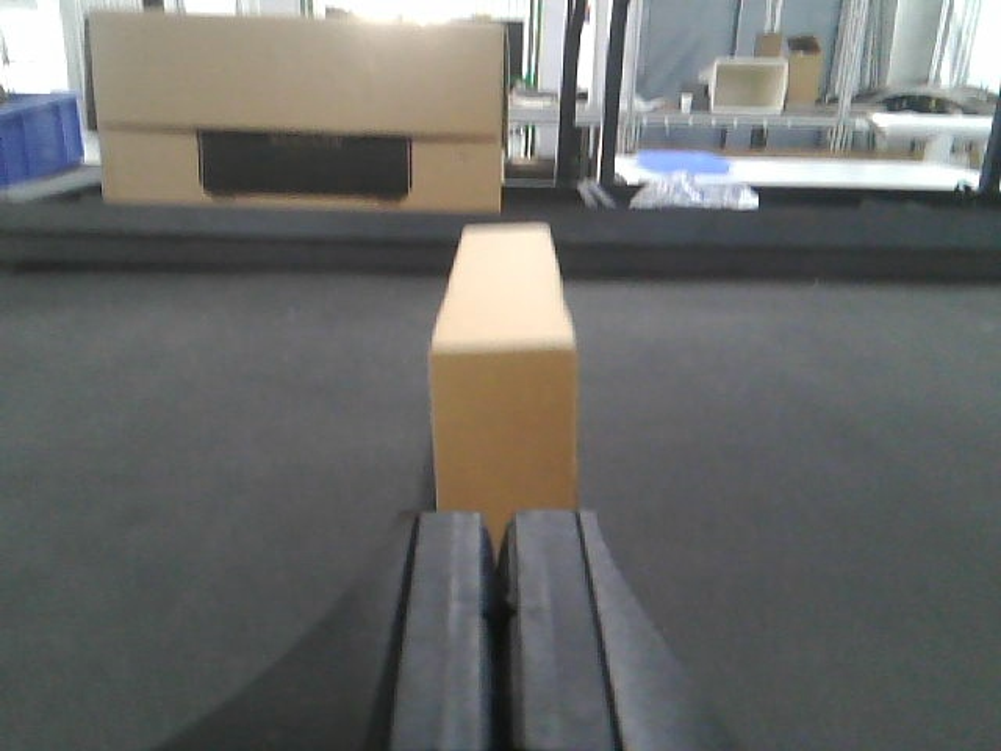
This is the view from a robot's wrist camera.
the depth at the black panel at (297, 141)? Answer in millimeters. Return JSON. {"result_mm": 921}
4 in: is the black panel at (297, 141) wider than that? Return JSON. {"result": false}
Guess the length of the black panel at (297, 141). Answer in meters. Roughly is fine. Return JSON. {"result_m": 0.25}
